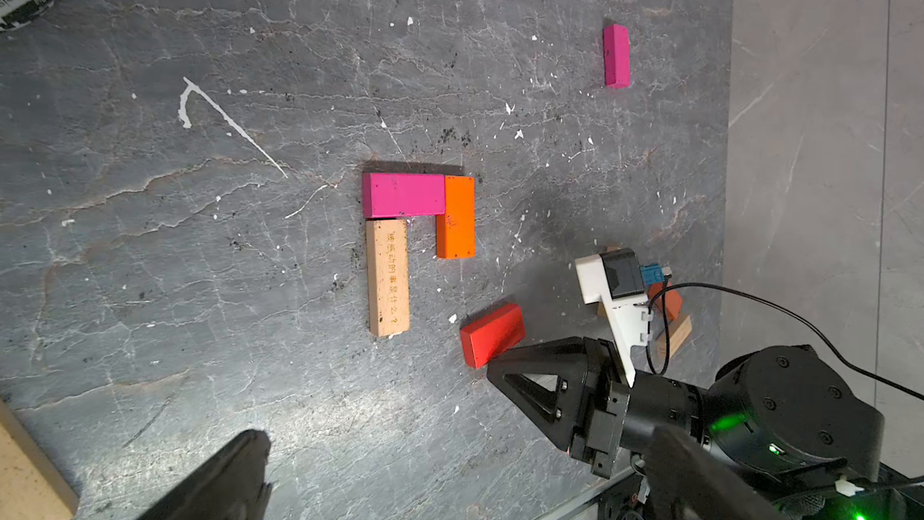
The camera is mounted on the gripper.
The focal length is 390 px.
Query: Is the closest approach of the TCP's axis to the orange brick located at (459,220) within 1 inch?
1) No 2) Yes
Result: 1
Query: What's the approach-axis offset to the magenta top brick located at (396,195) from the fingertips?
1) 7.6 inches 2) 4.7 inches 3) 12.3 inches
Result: 1
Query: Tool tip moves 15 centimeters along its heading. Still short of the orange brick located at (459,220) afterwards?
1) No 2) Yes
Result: 2
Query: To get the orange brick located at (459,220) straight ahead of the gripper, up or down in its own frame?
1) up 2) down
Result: 2
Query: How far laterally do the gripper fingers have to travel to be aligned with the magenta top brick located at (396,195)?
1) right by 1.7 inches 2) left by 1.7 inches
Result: 2
